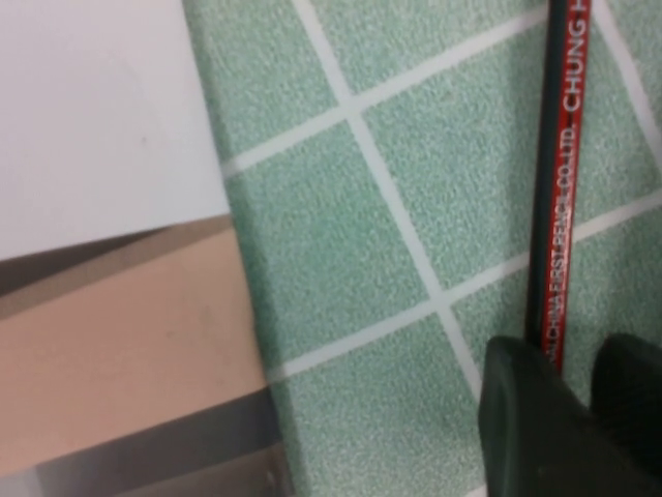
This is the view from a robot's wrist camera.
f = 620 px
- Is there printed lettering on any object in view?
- Yes, there is.
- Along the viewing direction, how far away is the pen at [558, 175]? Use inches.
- Around 4.3 in.
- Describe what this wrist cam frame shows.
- A red and black pencil with printed text lies on a green surface with a white grid, with dark gripper fingers at the lower right and a white, tan and dark layered object along the left.
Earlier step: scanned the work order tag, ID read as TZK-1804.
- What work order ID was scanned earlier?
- TZK-1804
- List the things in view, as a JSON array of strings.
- ["red and black pencil", "green surface with white grid lines", "white, tan and dark object at left", "dark gripper fingers"]
